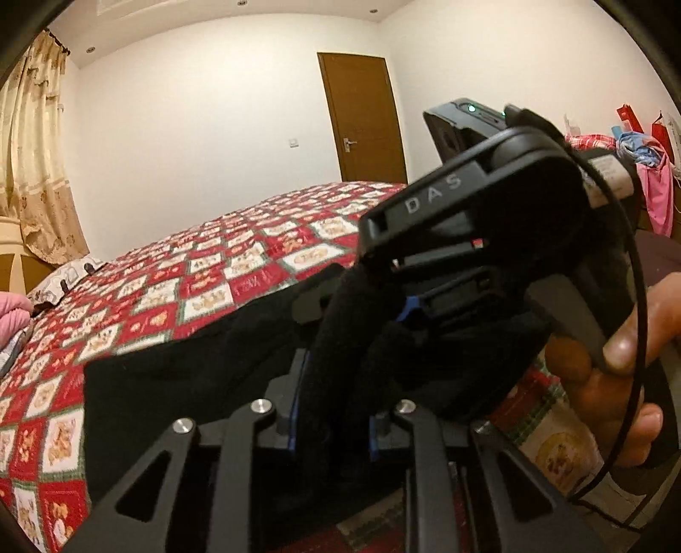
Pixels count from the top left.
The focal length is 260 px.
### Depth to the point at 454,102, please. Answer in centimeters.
Roughly 10.6 cm from the viewpoint.

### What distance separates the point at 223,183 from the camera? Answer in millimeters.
2037 mm, roughly.

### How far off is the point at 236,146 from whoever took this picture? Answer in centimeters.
That's 198.2 cm.

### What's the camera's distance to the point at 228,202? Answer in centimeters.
Its depth is about 211.1 cm.

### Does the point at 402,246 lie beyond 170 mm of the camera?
Nope

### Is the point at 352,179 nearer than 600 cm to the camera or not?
Yep

